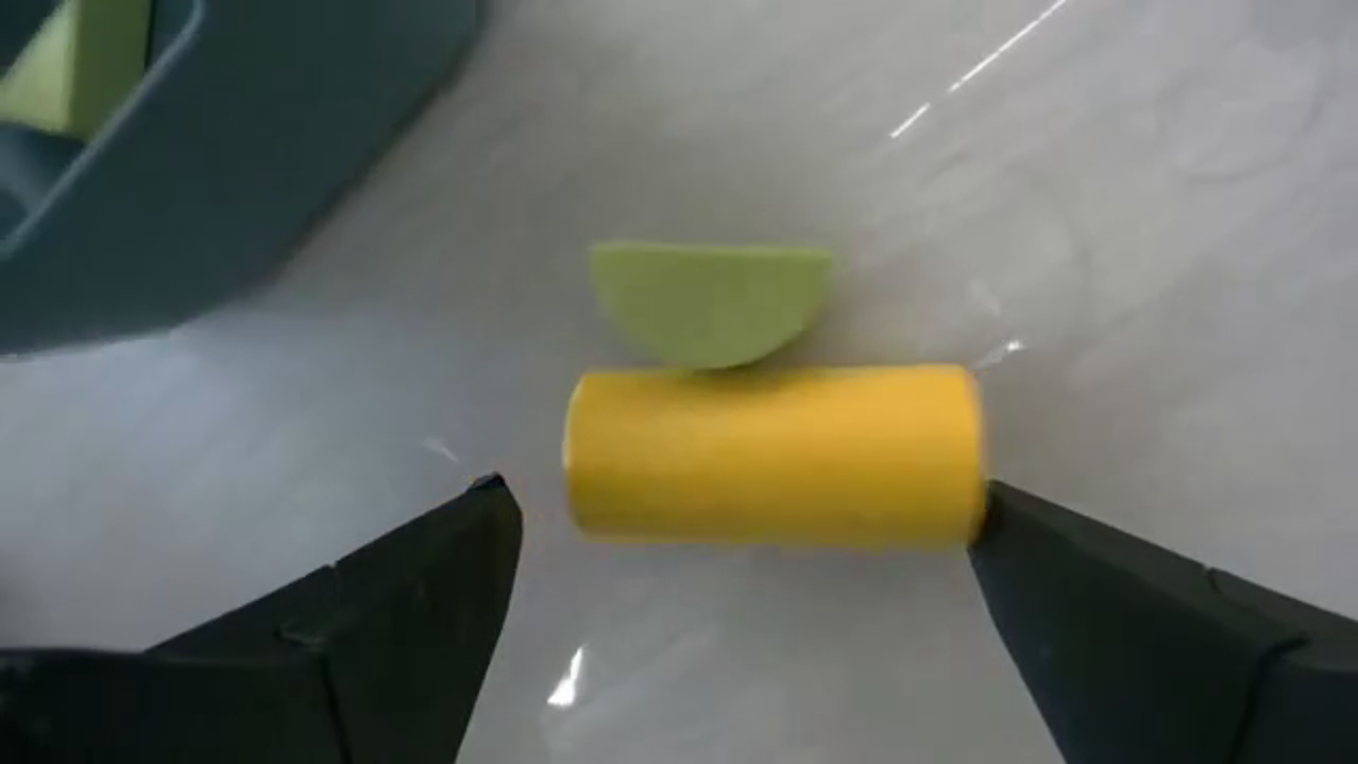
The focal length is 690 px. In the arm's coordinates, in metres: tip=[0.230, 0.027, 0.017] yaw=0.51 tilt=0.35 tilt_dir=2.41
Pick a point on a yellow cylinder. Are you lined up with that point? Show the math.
Yellow cylinder: at (775, 450)
Spot straight below the gripper: (749, 508)
Error right in the image ≈ 0.004 m
Error up in the image ≈ 0.010 m
Image right, in the arm's axes = (cos(yaw), sin(yaw)) = (cos(0.51), sin(0.51)) = (0.873, 0.488)
Image up, in the arm's axes = (-sin(yaw), cos(yaw)) = (-0.488, 0.873)
Move = error right × image right + error up × image up = 0.004 × (0.873, 0.488) + 0.010 × (-0.488, 0.873) = (-0.001, 0.011) m
Target = tip + move = (0.230, 0.027) + (-0.001, 0.011) = (0.229, 0.038) m
Distance to move = √((-0.001)² + 0.011²) = 0.011 m
Lined up (within 0.02 m)? 0.011 < 0.02, so yes
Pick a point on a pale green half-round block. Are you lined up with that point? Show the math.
Pale green half-round block: at (707, 302)
Spot straight below the gripper: (749, 508)
Error right in the image ≈ -0.006 m
Error up in the image ≈ 0.033 m
Image right, in the arm's axes = (cos(yaw), sin(yaw)) = (cos(0.51), sin(0.51)) = (0.873, 0.488)
Image up, in the arm's axes = (-sin(yaw), cos(yaw)) = (-0.488, 0.873)
Move = error right × image right + error up × image up = -0.006 × (0.873, 0.488) + 0.033 × (-0.488, 0.873) = (-0.021, 0.026) m
Target = tip + move = (0.230, 0.027) + (-0.021, 0.026) = (0.209, 0.053) m
Distance to move = √((-0.021)² + 0.026²) = 0.033 m
Lined up (within 0.02 m)? 0.033 ≥ 0.02, so no
